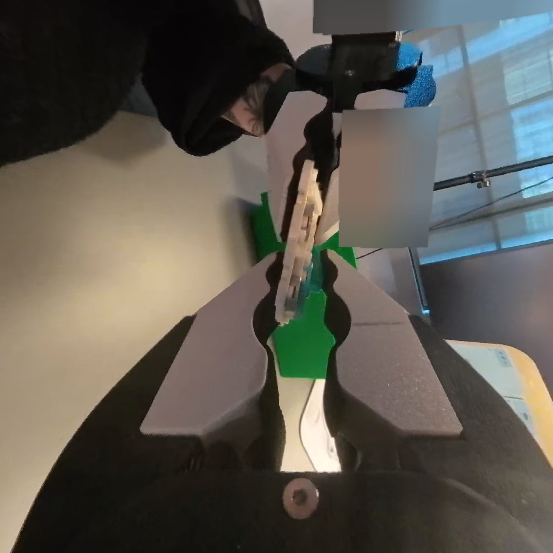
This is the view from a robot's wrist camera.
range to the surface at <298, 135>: 151 millimetres
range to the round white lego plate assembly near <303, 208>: 111 millimetres
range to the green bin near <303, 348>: 451 millimetres
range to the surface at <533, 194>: 2277 millimetres
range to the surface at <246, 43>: 256 millimetres
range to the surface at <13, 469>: 202 millimetres
